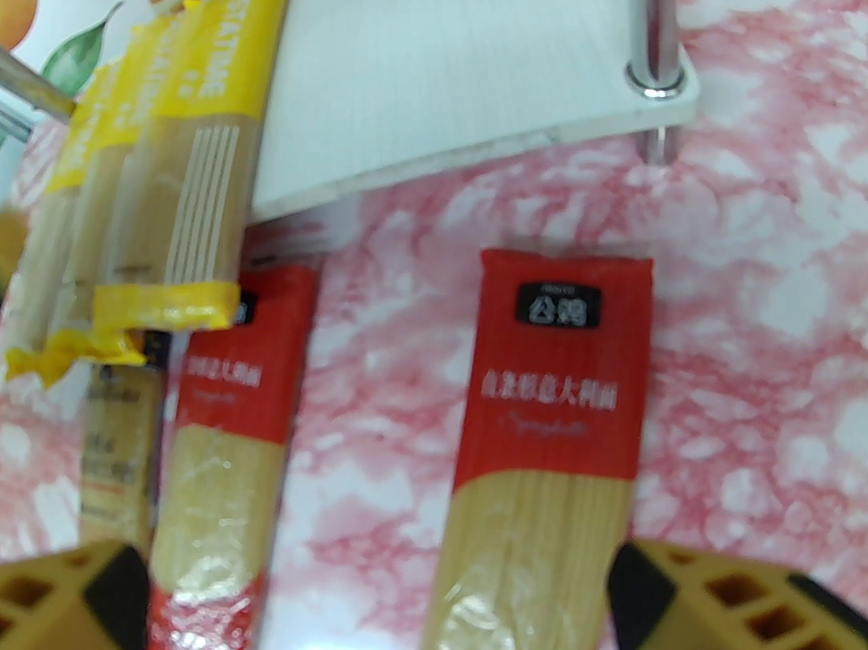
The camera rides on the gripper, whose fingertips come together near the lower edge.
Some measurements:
Distance from the fingertips to the pasta package seen at (549, 450): 5.9 inches.
Measured against the claw, the yellow pack seen at (172, 272) lies left.
The fingertips would draw even with the yellow pack seen at (172, 272) after a forward move of 7.3 inches.
